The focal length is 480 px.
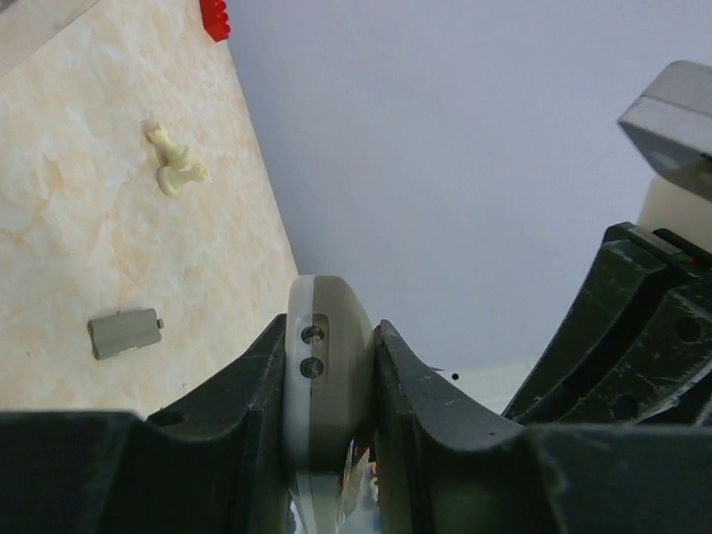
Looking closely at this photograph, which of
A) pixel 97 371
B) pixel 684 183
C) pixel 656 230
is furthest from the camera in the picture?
pixel 97 371

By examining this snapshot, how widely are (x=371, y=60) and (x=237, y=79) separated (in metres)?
0.189

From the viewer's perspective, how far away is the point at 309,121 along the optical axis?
71.3cm

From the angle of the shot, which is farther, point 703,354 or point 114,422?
point 703,354

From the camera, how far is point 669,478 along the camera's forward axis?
1.27 inches

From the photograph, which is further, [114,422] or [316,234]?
[316,234]

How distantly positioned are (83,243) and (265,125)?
18.92 inches

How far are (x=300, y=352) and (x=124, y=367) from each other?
0.236 metres

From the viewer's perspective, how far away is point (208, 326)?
0.417 meters

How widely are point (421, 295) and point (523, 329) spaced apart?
177 mm

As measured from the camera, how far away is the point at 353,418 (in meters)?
0.102

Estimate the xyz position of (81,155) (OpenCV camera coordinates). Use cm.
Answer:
(-17.6, -7.2, 29.8)

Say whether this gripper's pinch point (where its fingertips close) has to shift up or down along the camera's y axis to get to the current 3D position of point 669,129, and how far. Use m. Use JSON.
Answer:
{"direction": "up", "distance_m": 0.059}

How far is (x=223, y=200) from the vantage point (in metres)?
0.511

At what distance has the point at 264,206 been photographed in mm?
649

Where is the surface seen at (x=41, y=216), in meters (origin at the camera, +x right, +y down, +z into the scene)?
(-0.173, -0.028, 0.254)

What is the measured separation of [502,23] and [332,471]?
2.286 ft

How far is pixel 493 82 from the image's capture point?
679 mm

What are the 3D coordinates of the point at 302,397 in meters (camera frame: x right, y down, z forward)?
(-0.012, 0.028, 0.102)

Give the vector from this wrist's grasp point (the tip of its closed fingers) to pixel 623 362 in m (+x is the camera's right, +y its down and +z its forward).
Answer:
(0.099, 0.013, 0.019)

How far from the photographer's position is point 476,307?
2.605 ft

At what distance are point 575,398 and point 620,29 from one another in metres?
0.649

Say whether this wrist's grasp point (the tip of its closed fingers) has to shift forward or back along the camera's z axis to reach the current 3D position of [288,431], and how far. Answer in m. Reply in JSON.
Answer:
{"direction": "back", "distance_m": 0.050}

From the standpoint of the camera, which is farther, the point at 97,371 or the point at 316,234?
the point at 316,234

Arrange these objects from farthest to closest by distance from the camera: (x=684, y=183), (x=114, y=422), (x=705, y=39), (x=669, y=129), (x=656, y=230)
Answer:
(x=705, y=39), (x=656, y=230), (x=684, y=183), (x=669, y=129), (x=114, y=422)

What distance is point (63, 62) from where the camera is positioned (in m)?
0.299

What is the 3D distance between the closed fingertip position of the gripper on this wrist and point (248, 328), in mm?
375
